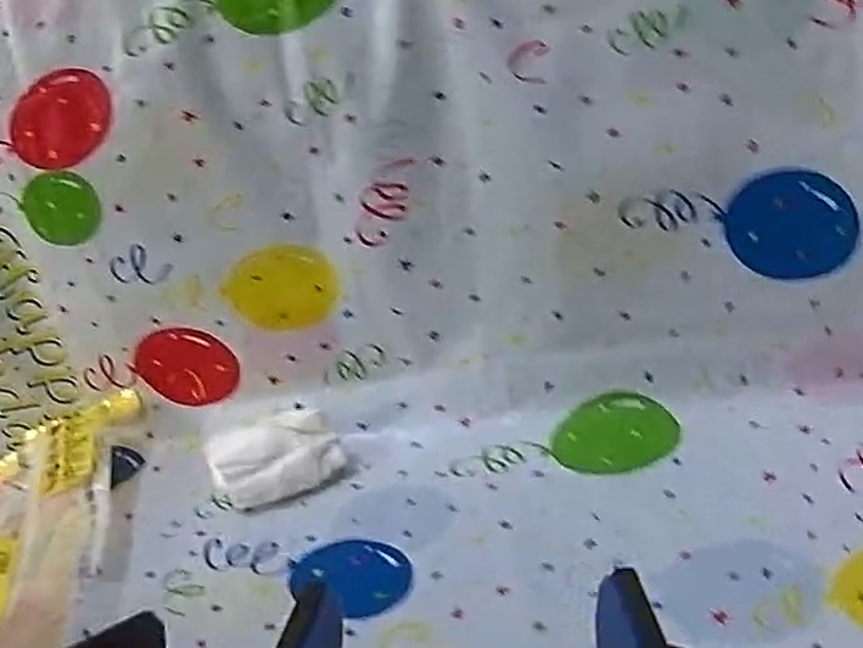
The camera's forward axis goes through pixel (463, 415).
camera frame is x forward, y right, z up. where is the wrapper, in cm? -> (26.6, -17.8, -5.9)
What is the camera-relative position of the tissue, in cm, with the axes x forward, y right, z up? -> (29.0, -7.3, -1.6)
